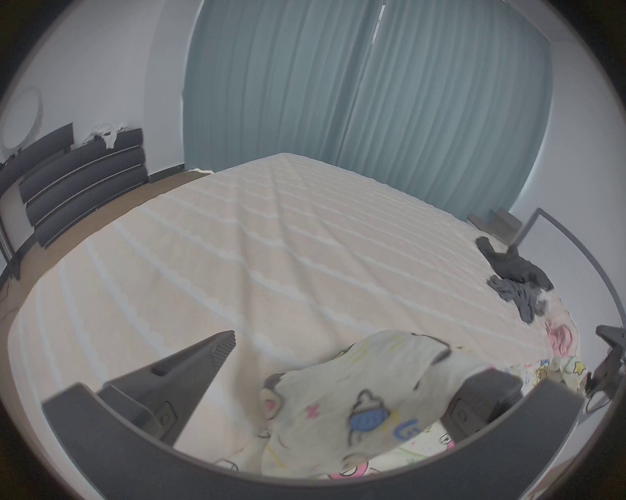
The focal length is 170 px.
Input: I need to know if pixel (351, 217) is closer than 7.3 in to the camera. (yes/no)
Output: No.
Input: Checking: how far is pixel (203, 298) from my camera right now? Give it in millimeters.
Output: 183
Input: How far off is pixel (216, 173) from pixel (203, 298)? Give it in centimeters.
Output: 51.1
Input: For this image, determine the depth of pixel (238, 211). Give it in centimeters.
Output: 35.0
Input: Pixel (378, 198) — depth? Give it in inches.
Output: 26.8
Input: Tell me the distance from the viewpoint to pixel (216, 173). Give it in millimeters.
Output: 515
